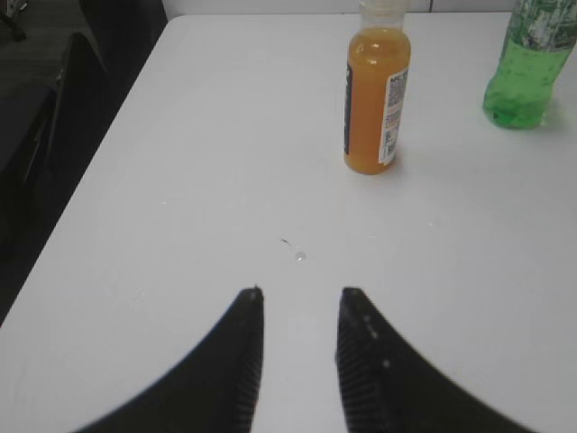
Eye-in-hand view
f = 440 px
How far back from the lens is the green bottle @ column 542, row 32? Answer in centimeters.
around 38.7 cm
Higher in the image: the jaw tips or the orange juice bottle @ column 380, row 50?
the orange juice bottle @ column 380, row 50
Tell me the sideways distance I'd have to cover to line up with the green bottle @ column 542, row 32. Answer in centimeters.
right 21.4 cm
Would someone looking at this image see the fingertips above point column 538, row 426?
yes
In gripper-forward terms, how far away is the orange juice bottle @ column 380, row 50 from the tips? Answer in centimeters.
around 26.2 cm
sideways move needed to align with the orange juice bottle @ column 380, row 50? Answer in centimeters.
right 6.5 cm
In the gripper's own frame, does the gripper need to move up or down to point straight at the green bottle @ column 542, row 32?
up
